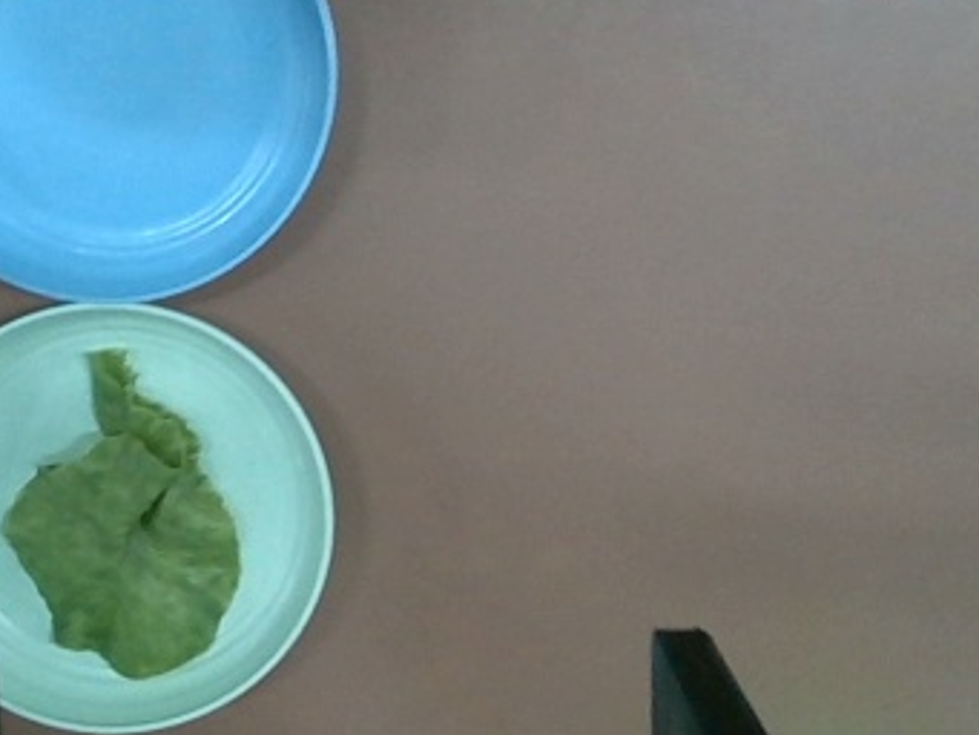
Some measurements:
the mint plate at x=274, y=552 left/right of gripper	Left
the lettuce at x=127, y=541 depth estimate	496 millimetres
left or right the lettuce at x=127, y=541	Left
measured depth of the mint plate at x=274, y=552	509 millimetres
